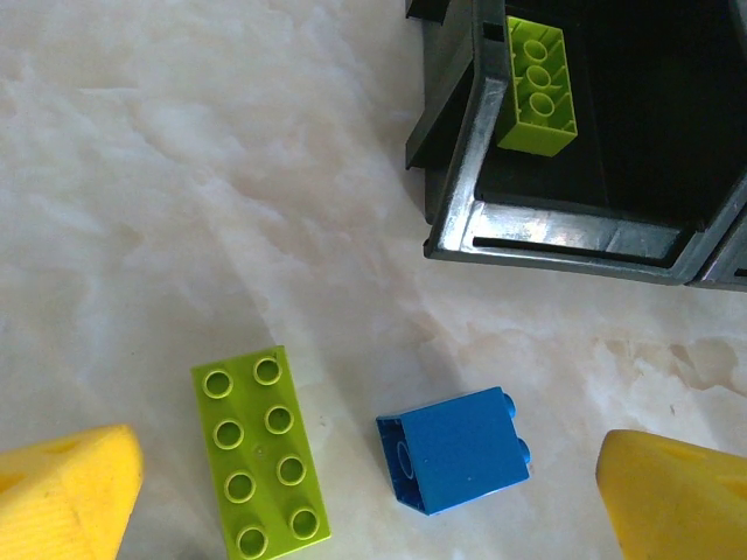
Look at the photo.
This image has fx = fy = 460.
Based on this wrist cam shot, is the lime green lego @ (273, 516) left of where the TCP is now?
yes
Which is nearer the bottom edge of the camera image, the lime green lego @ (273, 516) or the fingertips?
the lime green lego @ (273, 516)
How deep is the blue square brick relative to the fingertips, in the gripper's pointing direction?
about 4.1 cm
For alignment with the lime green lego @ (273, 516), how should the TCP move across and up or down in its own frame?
2.9 cm to the left, 5.3 cm down
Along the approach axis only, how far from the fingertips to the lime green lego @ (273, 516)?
about 2.5 cm
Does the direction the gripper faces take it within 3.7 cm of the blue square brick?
no
